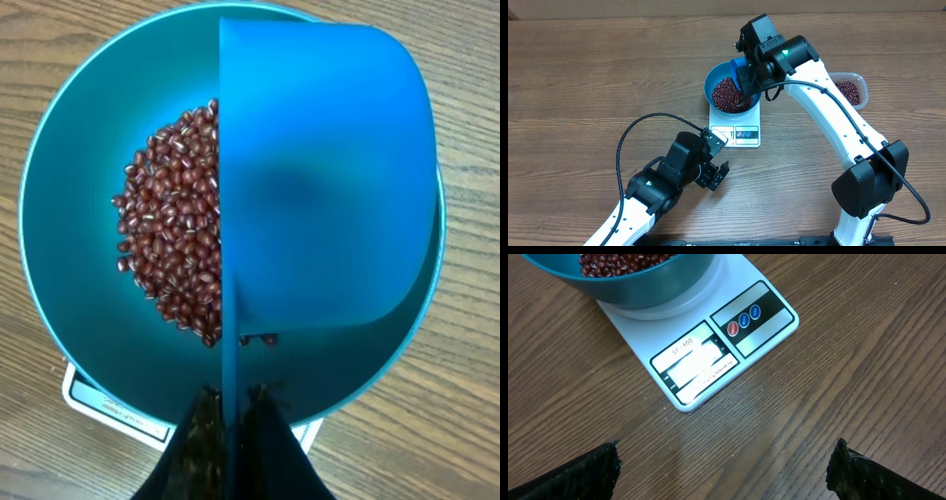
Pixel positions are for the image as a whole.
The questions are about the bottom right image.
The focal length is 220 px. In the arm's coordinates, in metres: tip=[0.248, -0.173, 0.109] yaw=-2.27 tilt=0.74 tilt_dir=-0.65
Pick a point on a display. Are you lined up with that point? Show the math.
Display: at (694, 366)
Going straight down, the gripper lands at: (731, 448)
Offset right in the image ≈ -0.035 m
Offset up in the image ≈ 0.074 m
Image right, in the arm's axes = (cos(yaw), sin(yaw)) = (cos(-2.27), sin(-2.27)) = (-0.644, -0.765)
Image up, in the arm's axes = (-sin(yaw), cos(yaw)) = (0.765, -0.644)
Move = offset right * image right + offset up * image up = -0.035 * (-0.644, -0.765) + 0.074 * (0.765, -0.644) = (0.079, -0.021) m
Goal = tip + move = (0.248, -0.173) + (0.079, -0.021) = (0.327, -0.194) m
Distance to move = sqrt(0.079^2 + (-0.021)^2) = 0.082 m
Lined up (within 0.02 m)? 0.082 >= 0.02, so no
